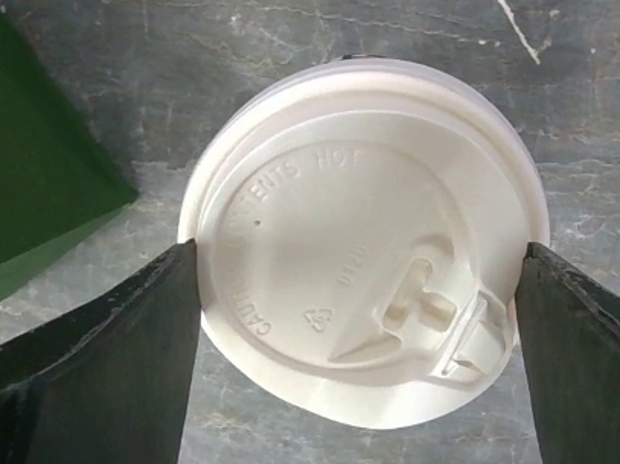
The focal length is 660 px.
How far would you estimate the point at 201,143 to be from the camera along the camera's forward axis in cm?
34.6

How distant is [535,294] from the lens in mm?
128

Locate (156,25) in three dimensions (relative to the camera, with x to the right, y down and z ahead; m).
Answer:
(-0.077, -0.105, 0.334)

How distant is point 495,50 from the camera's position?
29.7cm

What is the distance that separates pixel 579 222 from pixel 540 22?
0.098 m

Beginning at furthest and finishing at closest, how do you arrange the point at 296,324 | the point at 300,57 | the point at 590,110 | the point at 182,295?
the point at 300,57
the point at 590,110
the point at 296,324
the point at 182,295

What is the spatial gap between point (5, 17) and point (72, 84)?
4.8 cm

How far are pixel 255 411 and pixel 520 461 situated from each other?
0.485 feet

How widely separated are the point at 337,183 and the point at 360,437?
0.264m

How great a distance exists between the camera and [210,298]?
0.155 m

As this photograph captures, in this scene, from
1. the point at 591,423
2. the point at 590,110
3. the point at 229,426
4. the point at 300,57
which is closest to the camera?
the point at 591,423

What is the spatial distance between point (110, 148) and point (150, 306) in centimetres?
26.7

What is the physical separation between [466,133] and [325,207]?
0.034 metres

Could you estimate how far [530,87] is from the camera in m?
0.297

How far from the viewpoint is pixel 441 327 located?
15.0 centimetres

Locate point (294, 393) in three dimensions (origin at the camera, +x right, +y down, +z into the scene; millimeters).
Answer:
(-3, 39, 163)

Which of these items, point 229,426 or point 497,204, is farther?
point 229,426

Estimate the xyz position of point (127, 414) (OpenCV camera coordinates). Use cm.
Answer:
(-2.7, 2.7, 10.3)

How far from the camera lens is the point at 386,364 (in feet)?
0.509

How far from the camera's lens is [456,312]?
0.147 meters

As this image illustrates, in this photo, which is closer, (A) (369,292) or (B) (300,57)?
(A) (369,292)

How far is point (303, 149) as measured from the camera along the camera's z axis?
138 millimetres

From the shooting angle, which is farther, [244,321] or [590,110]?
[590,110]
